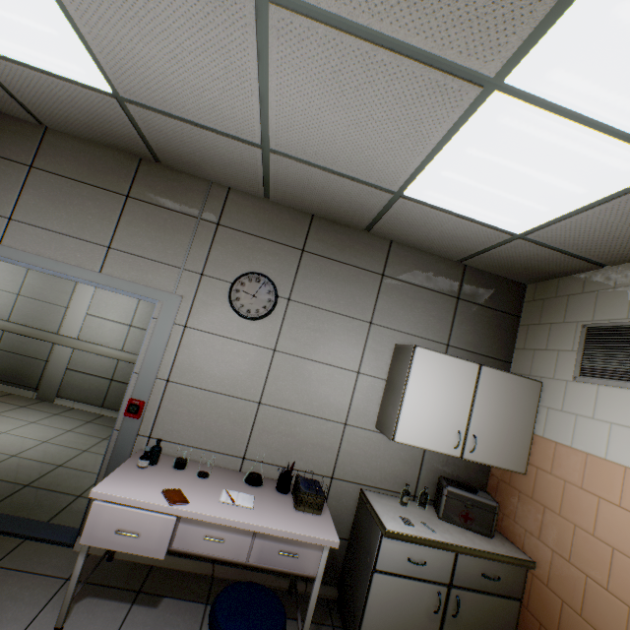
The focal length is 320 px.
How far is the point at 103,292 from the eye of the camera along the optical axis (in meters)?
5.70

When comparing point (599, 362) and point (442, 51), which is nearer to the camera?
point (442, 51)

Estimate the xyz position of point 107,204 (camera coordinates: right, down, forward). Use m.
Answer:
(-1.83, -0.98, 2.78)

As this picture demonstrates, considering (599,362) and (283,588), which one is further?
(283,588)

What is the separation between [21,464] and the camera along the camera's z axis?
3451mm

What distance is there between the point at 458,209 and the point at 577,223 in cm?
74

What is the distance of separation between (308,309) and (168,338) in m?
1.26

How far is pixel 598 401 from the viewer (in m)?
2.29

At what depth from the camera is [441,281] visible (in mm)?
3166

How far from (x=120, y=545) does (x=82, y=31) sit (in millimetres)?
2865

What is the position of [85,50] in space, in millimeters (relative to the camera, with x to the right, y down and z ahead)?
(-1283, -1475, 1758)

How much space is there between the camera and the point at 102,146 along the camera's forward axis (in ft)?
9.23

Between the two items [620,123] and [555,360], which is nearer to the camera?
[620,123]

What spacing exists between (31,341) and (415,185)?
6663 millimetres

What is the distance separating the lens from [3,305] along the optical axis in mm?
5453

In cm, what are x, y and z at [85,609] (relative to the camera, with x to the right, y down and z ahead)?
(-151, 194, 207)

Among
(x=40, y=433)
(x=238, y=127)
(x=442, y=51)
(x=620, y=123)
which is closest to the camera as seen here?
(x=442, y=51)

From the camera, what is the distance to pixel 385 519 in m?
2.39

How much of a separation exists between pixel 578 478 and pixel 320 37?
315 cm

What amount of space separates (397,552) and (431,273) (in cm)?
239

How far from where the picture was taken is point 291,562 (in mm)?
2121

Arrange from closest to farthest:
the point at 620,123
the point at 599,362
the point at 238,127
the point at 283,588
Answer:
the point at 620,123 < the point at 238,127 < the point at 599,362 < the point at 283,588

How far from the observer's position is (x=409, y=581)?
7.50ft
